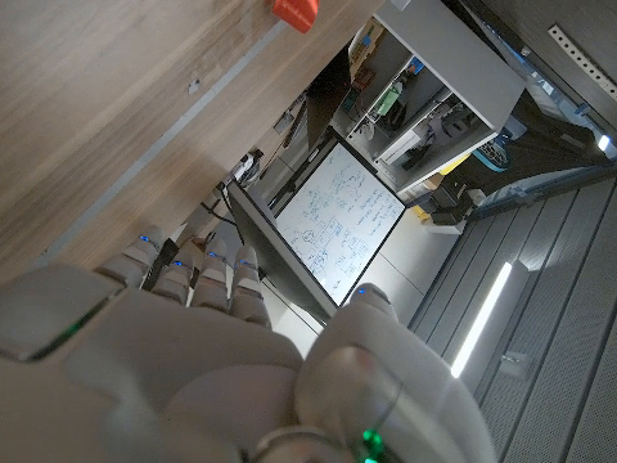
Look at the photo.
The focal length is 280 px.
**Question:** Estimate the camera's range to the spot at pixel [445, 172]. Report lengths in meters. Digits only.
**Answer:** 2.46

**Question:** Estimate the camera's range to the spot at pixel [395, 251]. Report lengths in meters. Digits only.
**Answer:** 2.69

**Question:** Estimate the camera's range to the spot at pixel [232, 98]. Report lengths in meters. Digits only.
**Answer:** 0.35

